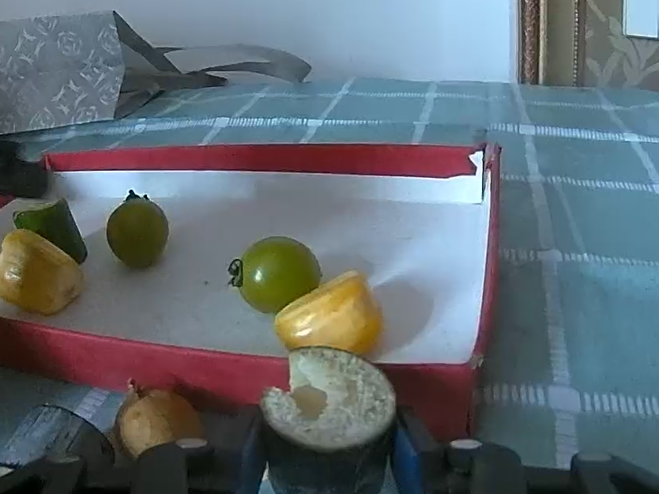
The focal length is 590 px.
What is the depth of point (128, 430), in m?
0.177
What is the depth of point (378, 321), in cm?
22.3
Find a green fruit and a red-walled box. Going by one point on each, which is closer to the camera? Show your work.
Green fruit: pixel (276, 270), depth ≈ 24.7 cm
Red-walled box: pixel (404, 213), depth ≈ 33.2 cm
Comparison: 24.7 < 33.2
Answer: green fruit
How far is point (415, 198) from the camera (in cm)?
34.2
